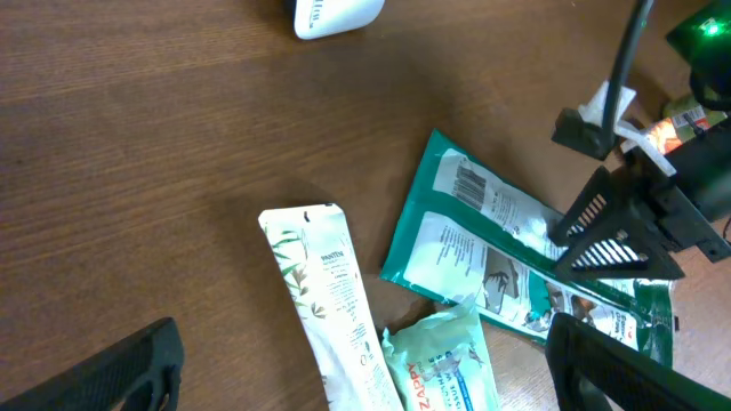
Q: Would point (x=473, y=244) be more than 170 millimetres from the camera in this shot?
A: Yes.
Q: farther from camera: point (x=170, y=41) or point (x=50, y=185)?
A: Point (x=170, y=41) is further.
Q: Depth to point (x=578, y=306), please. In millimetres, please.
A: 332 millimetres or so.
Q: Please tell me the depth of point (x=54, y=42) as seen from the camera. In millimetres, please.
A: It's roughly 249 millimetres from the lens.
